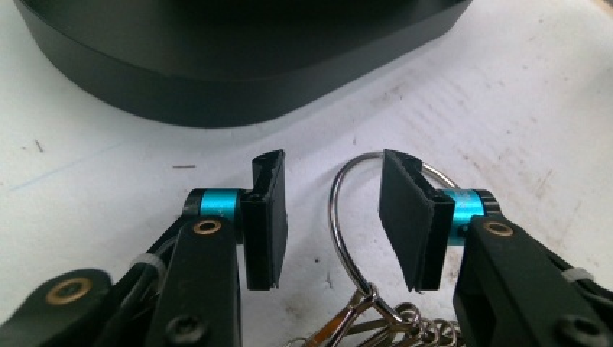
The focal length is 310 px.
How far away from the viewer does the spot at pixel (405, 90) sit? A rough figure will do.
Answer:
18 cm
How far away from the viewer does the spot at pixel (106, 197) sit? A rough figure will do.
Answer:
11 cm
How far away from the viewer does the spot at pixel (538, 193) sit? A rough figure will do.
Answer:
18 cm
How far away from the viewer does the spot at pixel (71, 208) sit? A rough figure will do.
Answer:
11 cm
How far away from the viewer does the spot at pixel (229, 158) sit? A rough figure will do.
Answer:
13 cm
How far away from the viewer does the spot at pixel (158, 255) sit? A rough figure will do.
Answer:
7 cm
